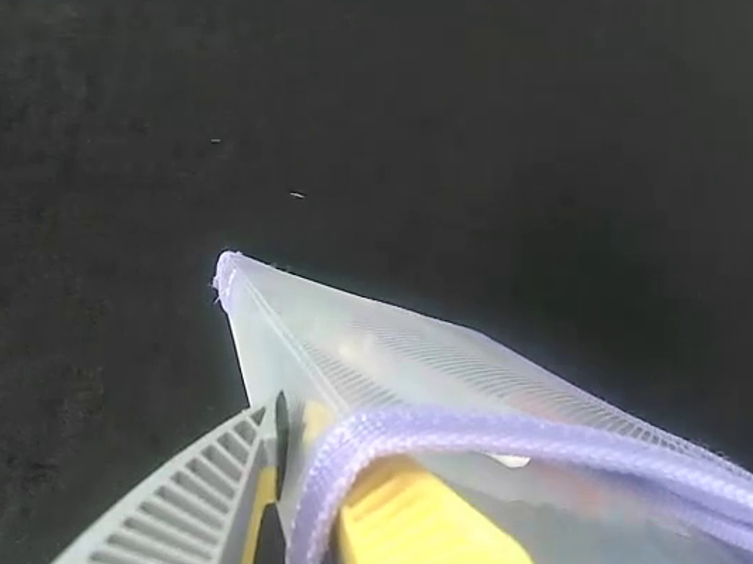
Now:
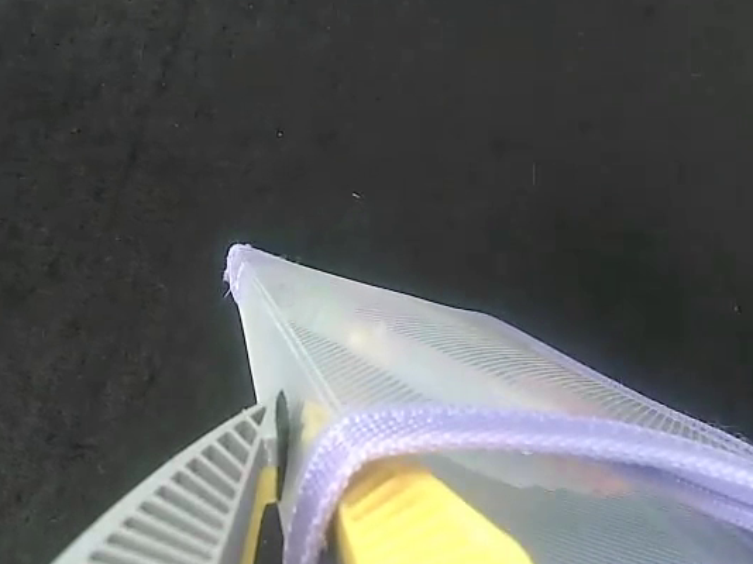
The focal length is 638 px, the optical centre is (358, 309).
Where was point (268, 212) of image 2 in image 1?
[208, 217]
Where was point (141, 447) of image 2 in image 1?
[102, 460]
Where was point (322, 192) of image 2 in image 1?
[260, 193]
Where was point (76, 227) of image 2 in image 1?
[16, 249]
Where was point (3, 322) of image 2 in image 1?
out of view
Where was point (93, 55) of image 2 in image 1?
[18, 77]
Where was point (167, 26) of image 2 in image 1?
[89, 42]
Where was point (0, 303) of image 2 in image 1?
out of view
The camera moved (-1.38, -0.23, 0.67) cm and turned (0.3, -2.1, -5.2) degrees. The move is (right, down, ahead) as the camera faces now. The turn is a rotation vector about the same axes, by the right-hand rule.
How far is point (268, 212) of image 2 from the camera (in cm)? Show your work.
Same point in image 1: (208, 217)
Lens distortion: small
Without the rotation = (208, 217) rotated by (-0.3, 2.1, 5.2) degrees = (241, 209)
Shift in x = 241 - 268 = -27 px
Pixels from centre = 241 - 358 = -117 px
Depth = (focal length * move right - pixels from centre * move ahead) / shift = (638 * (-1.38) - (-117) * 0.67) / (-27) = (-880.44 - (-78.39)) / (-27) = -802.05 / (-27) = 29.7 cm
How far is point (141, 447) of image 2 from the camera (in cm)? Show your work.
Same point in image 1: (102, 460)
Lens distortion: small
Without the rotation = (102, 460) rotated by (-0.3, 2.1, 5.2) degrees = (116, 439)
Shift in x = 116 - 141 = -25 px
Pixels from centre = 116 - 358 = -242 px
Depth = (focal length * move right - pixels from centre * move ahead) / shift = (638 * (-1.38) - (-242) * 0.67) / (-25) = (-880.44 - (-162.14)) / (-25) = -718.3 / (-25) = 28.7 cm
